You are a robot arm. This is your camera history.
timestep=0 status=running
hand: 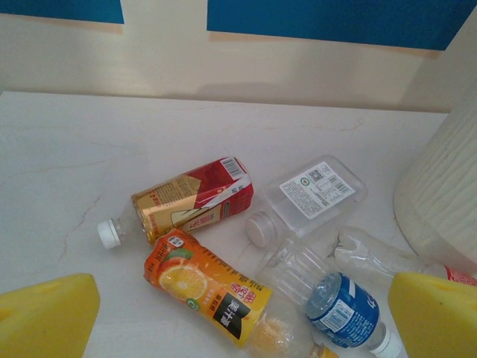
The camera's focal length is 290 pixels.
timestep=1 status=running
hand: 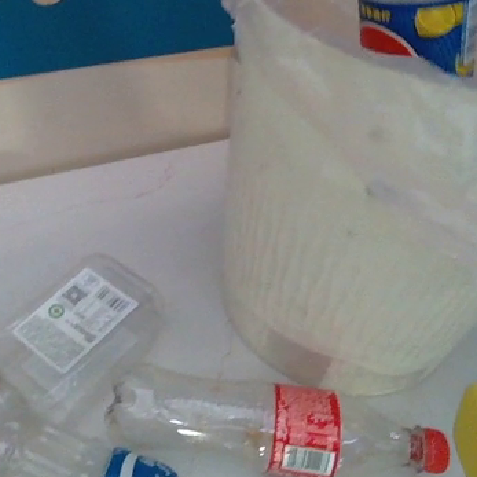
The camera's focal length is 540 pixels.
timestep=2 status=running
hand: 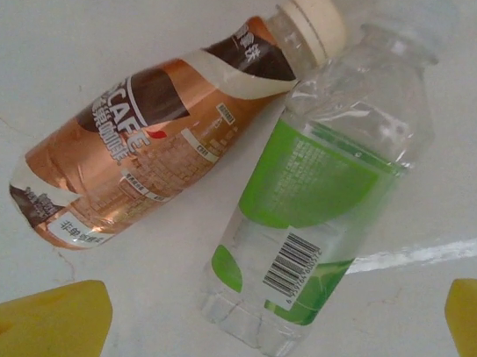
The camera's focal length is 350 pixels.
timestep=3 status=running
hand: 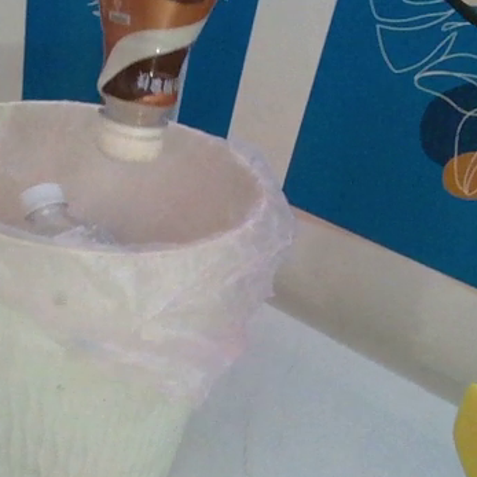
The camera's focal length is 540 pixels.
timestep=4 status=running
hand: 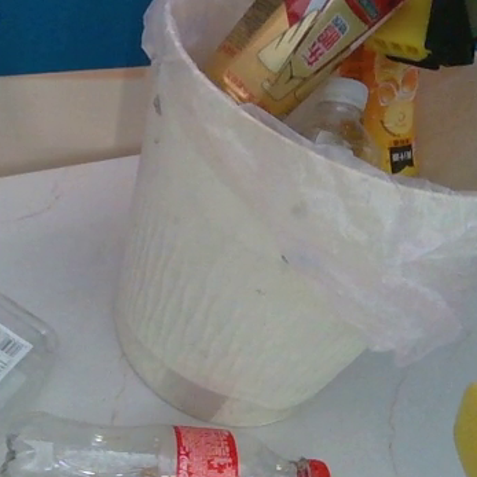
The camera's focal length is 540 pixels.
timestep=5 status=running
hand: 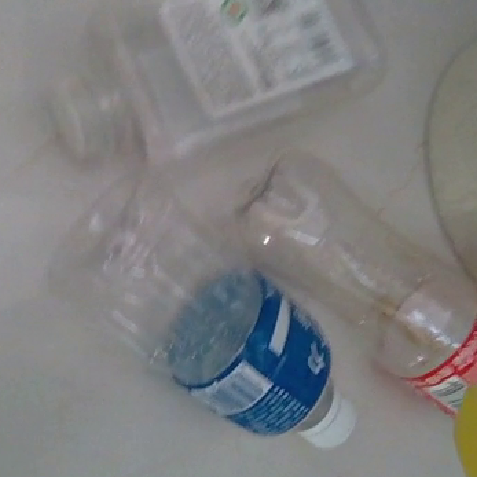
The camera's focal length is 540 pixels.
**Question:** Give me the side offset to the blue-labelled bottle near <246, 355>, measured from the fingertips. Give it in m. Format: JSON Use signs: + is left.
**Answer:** {"left_m": -0.025}

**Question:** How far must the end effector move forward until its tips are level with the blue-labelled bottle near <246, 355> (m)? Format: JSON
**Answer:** {"value_m": 0.100}

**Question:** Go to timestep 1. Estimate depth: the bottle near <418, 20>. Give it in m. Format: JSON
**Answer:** {"value_m": 0.254}

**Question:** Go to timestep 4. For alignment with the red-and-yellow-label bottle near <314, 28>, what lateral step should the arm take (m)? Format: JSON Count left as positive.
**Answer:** {"left_m": -0.076}

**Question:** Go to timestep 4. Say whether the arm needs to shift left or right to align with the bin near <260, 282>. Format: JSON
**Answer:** {"value": "right"}

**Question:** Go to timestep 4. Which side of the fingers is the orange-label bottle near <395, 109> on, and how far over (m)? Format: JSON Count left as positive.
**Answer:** {"left_m": -0.164}

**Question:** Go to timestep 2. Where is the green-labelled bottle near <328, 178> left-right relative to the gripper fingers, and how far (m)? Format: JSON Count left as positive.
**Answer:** {"left_m": -0.019}

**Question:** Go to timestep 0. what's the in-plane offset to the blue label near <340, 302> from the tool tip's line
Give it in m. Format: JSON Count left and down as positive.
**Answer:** {"left_m": -0.094, "down_m": 0.154}

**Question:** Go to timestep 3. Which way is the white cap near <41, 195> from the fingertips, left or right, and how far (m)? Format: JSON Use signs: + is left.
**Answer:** {"left_m": 0.105}

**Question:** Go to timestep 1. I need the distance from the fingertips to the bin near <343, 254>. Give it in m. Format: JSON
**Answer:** {"value_m": 0.251}

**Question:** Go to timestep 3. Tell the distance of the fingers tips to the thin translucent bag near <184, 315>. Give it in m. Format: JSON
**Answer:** {"value_m": 0.212}

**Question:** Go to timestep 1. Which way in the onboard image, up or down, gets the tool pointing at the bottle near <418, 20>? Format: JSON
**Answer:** {"value": "up"}

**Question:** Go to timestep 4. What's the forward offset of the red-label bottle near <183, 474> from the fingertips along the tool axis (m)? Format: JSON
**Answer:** {"value_m": 0.186}

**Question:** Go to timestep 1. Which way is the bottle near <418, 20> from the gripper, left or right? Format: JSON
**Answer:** {"value": "right"}

